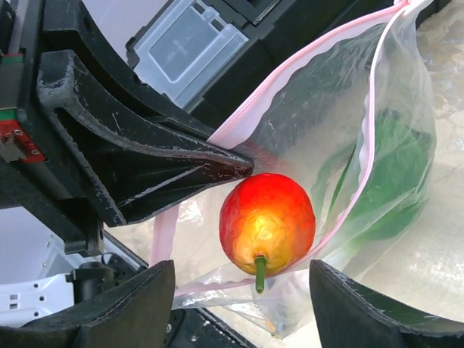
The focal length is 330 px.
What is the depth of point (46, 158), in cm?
11.0
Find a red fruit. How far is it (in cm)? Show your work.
Position in the image: (268, 222)
Opposite edges: (228, 256), (304, 191)
Apparent span = √((304 - 228)² + (256 - 191)²) = 100 px
Actual span ≈ 5.5 cm
Distance = focal length · actual span / apparent span = 330 · 5.5 / 100 = 18.1 cm
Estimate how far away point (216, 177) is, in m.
0.190
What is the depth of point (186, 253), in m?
0.557
